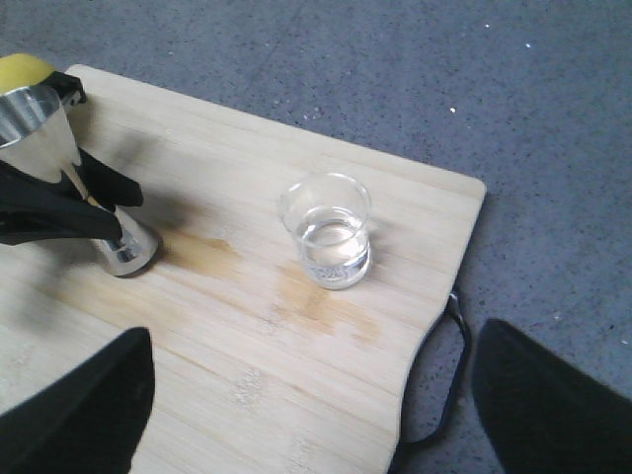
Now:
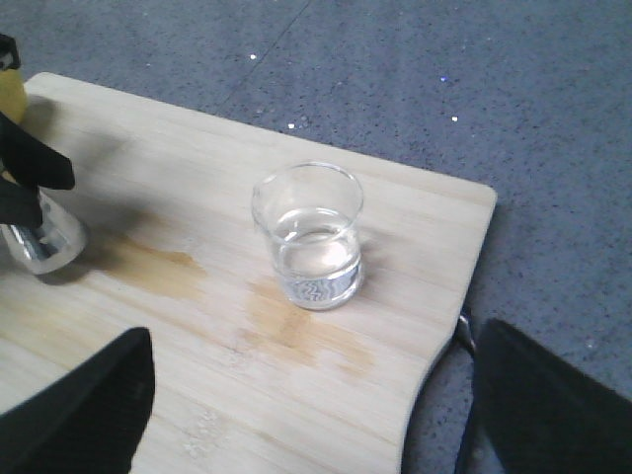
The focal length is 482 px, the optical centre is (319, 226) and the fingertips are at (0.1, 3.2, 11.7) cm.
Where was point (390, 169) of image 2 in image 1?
[394, 163]
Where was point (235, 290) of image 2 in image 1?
[266, 272]
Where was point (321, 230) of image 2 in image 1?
[336, 223]
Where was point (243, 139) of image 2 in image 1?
[264, 134]
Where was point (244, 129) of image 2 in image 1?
[264, 124]
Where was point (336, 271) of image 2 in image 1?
[350, 259]
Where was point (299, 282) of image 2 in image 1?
[320, 269]
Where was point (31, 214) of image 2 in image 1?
[113, 230]
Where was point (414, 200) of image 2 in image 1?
[414, 193]
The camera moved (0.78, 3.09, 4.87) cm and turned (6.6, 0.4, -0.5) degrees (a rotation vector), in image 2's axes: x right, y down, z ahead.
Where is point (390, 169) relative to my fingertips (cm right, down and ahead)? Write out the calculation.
Match in image 1: (394, 163)
Lens distortion: small
With the camera's turn undone = (394, 163) rotated by (-6.6, -0.4, 0.5) degrees = (390, 220)
Shift in y = 220 − 169 = 51 px
Pixels from centre = 220 − 226 = -6 px
Depth = (focal length × move down − pixels from centre × move ahead) ÷ shift = (482 × 3.09 − (-6) × 4.87) ÷ 51 = (1489.38 − (-29.22)) ÷ 51 = 1518.6 ÷ 51 = 29.8 cm
Right of the camera = (x − centre x) × depth ÷ focal length = (390 − 319) × 29.8 ÷ 482 = 4.4 cm
Down from the camera = (y − centre y) × depth ÷ focal length = (169 − 226) × 29.8 ÷ 482 = -3.5 cm
Offset = (right, down, depth) − fingertips = (4.4, -3.5, 29.8) − (0.1, 3.2, 11.7) = (4.3, -6.7, 18.1) cm
Is that point where the fingertips would close? no
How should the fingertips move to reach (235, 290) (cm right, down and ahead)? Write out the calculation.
Match in image 1: (266, 272)
Lens distortion: small
With the camera's turn undone = (266, 272) rotated by (-6.6, -0.4, 0.5) degrees = (261, 328)
Shift in y = 328 − 290 = 38 px
Pixels from centre = 328 − 226 = 102 px
Depth = (focal length × move down − pixels from centre × move ahead) ÷ shift = (482 × 3.09 − 102 × 4.87) ÷ 38 = (1489.38 − 496.74) ÷ 38 = 992.64 ÷ 38 = 26.1 cm
Right of the camera = (x − centre x) × depth ÷ focal length = (235 − 319) × 26.1 ÷ 482 = -4.5 cm
Down from the camera = (y − centre y) × depth ÷ focal length = (290 − 226) × 26.1 ÷ 482 = 3.5 cm
Offset = (right, down, depth) − fingertips = (-4.5, 3.5, 26.1) − (0.1, 3.2, 11.7) = (-4.6, 0.3, 14.4) cm
Is that point where the fingertips would close? no
